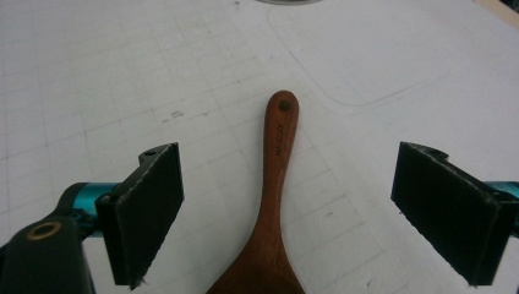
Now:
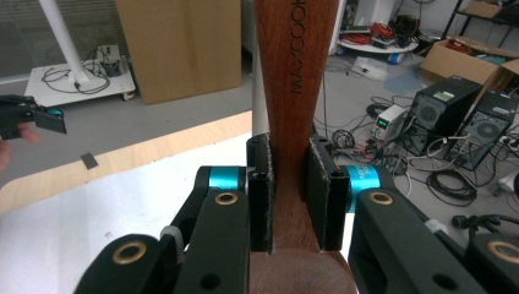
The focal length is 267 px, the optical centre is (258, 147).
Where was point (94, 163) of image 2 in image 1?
out of view
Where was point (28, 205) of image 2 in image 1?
out of view
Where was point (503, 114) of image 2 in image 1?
out of view
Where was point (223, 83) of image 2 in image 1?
out of view
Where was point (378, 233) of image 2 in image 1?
on the gripper
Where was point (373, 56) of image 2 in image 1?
out of view
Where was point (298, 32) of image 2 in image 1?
moved
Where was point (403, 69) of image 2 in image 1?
out of view
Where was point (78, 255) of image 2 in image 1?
out of view
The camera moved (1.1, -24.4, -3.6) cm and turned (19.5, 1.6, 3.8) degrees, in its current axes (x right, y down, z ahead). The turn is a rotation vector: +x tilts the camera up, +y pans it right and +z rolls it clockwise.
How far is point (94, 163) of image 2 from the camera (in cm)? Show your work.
Same point in image 1: out of view, so can't triangulate
Estimated depth ~ 54.4 cm
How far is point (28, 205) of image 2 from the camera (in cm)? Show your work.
Same point in image 1: out of view, so can't triangulate
Estimated depth ~ 44.4 cm
